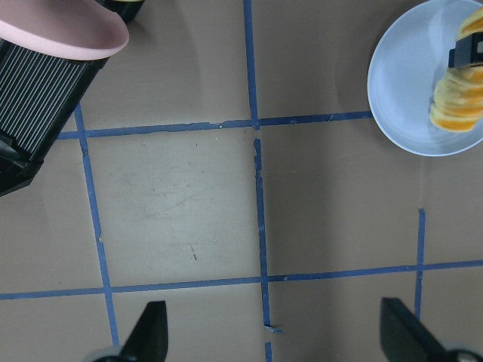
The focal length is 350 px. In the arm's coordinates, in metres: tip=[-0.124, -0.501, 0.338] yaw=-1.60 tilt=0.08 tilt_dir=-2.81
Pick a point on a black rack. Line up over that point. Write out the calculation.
Black rack: pixel (38, 90)
Where the gripper would land: (247, 177)
Gap right in the picture ≈ -0.269 m
Gap up in the picture ≈ 0.126 m
Picture right, in the arm's axes = (cos(yaw), sin(yaw)) = (cos(-1.60), sin(-1.60)) = (-0.029, -1.000)
Picture up, in the arm's axes = (-sin(yaw), cos(yaw)) = (1.000, -0.029)
Move = gap right × picture right + gap up × picture up = -0.269 × (-0.029, -1.000) + 0.126 × (1.000, -0.029) = (0.134, 0.265) m
New position = tip + move = (-0.124, -0.501) + (0.134, 0.265) = (0.010, -0.236) m
Distance to move = √(0.134² + 0.265²) = 0.297 m
Lined up already (within 0.02 m)? 0.297 ≥ 0.02, so no
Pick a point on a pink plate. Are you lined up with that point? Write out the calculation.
Pink plate: pixel (68, 34)
Where the gripper would land: (247, 177)
Gap right in the picture ≈ -0.177 m
Gap up in the picture ≈ 0.170 m
Picture right, in the arm's axes = (cos(yaw), sin(yaw)) = (cos(-1.60), sin(-1.60)) = (-0.029, -1.000)
Picture up, in the arm's axes = (-sin(yaw), cos(yaw)) = (1.000, -0.029)
Move = gap right × picture right + gap up × picture up = -0.177 × (-0.029, -1.000) + 0.170 × (1.000, -0.029) = (0.175, 0.172) m
New position = tip + move = (-0.124, -0.501) + (0.175, 0.172) = (0.051, -0.329) m
Distance to move = √(0.175² + 0.172²) = 0.245 m
Lined up (within 0.02 m)? 0.245 ≥ 0.02, so no
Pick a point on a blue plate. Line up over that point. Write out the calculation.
Blue plate: pixel (400, 84)
Where the gripper would land: (247, 177)
Gap right in the picture ≈ 0.211 m
Gap up in the picture ≈ 0.126 m
Picture right, in the arm's axes = (cos(yaw), sin(yaw)) = (cos(-1.60), sin(-1.60)) = (-0.029, -1.000)
Picture up, in the arm's axes = (-sin(yaw), cos(yaw)) = (1.000, -0.029)
Move = gap right × picture right + gap up × picture up = 0.211 × (-0.029, -1.000) + 0.126 × (1.000, -0.029) = (0.120, -0.215) m
New position = tip + move = (-0.124, -0.501) + (0.120, -0.215) = (-0.004, -0.716) m
Distance to move = √(0.120² + (-0.215)²) = 0.246 m
Lined up already (within 0.02 m)? 0.246 ≥ 0.02, so no
